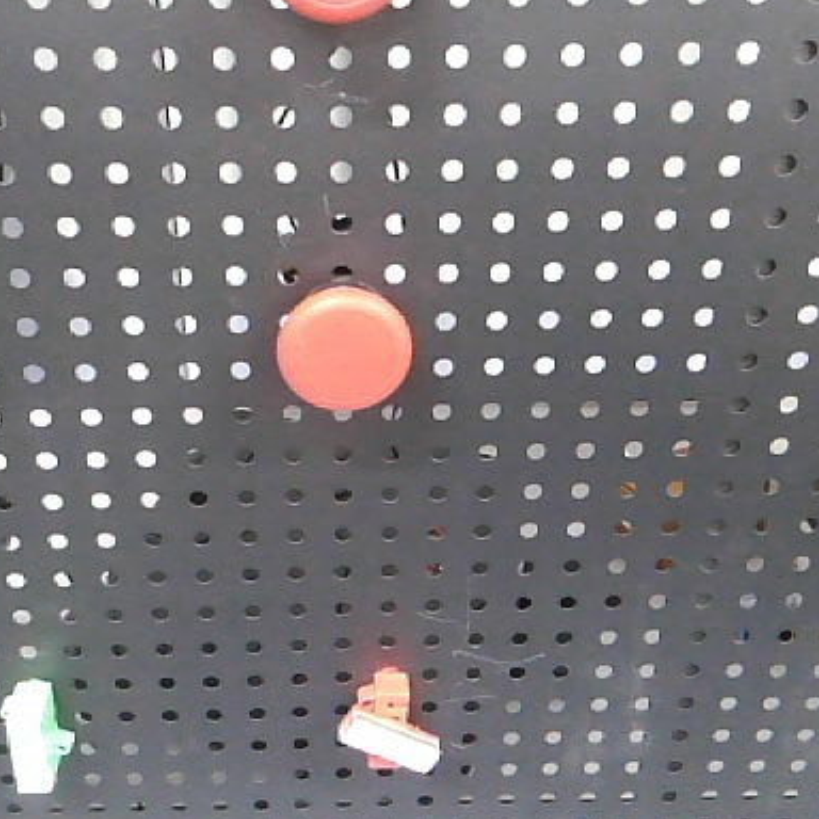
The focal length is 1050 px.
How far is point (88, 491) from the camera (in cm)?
34.2
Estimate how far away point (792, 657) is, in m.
0.383
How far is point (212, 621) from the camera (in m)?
0.367
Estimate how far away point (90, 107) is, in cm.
28.8
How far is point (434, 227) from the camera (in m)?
0.306
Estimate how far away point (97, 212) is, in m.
0.300
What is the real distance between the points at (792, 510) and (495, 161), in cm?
16.5
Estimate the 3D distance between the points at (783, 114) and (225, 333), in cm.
17.4
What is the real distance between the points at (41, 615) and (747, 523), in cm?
24.6
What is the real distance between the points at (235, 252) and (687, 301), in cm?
13.8
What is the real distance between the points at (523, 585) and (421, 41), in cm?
18.8
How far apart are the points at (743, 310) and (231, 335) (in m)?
0.158
